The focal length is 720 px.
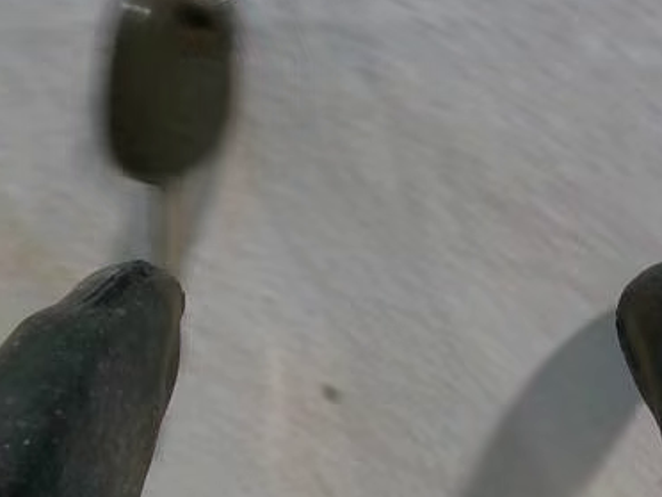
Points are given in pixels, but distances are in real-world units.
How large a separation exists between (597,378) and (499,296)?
0.066ft

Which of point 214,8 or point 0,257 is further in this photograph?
point 0,257

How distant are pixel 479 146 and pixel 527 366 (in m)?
0.04

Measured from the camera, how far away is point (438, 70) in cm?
10.8

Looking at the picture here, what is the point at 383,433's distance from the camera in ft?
0.47

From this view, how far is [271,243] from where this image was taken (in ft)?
0.45

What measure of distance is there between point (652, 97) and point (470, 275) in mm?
40

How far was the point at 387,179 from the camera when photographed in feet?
0.39

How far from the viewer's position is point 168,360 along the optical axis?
10.1cm

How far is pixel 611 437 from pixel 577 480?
0.01 metres

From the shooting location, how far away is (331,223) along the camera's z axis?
12.9cm

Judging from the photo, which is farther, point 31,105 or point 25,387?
point 31,105

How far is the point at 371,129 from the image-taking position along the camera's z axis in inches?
4.63

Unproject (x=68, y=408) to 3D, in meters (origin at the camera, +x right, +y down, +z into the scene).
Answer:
(-0.024, 0.015, 0.066)

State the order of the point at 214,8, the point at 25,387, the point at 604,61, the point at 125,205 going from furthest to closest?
the point at 125,205, the point at 214,8, the point at 604,61, the point at 25,387

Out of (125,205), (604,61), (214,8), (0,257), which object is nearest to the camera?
(604,61)

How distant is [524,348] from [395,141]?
0.132 ft

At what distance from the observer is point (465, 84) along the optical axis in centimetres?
10.7

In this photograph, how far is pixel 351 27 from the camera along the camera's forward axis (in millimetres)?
113

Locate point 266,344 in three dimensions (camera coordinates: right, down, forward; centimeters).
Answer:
(-1.3, 2.0, 14.9)

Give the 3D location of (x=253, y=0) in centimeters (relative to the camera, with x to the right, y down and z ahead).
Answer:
(-1.3, -4.1, 11.9)

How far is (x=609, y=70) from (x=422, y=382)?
6.4 centimetres

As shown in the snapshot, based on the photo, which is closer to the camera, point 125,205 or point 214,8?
point 214,8
